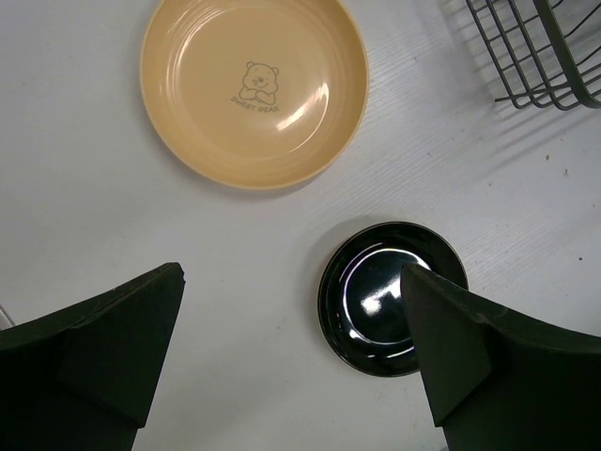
Prompt: Work out which of the peach plate @ column 254, row 89 and the spot at column 142, row 343 is closer to the camera.
Response: spot at column 142, row 343

Prompt: Please give distance of the glossy black plate @ column 376, row 291 from the spot at column 35, row 391. In mm, please.
Response: 316

Prompt: Could you tell me how far apart the peach plate @ column 254, row 89 and the spot at column 195, row 303 really are (mm)?
Response: 208

Prompt: Camera-to-glossy black plate @ column 376, row 291 range (mm)?
Response: 360

